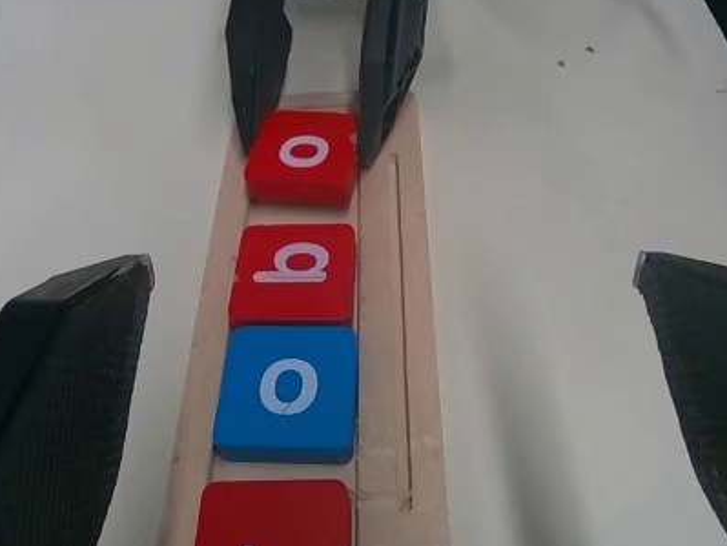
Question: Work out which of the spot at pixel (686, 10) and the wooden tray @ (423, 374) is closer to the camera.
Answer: The wooden tray @ (423, 374)

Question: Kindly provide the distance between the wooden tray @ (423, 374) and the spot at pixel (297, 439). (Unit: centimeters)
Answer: 3.4 centimeters

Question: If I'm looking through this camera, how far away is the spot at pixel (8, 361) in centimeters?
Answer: 6.9 centimeters

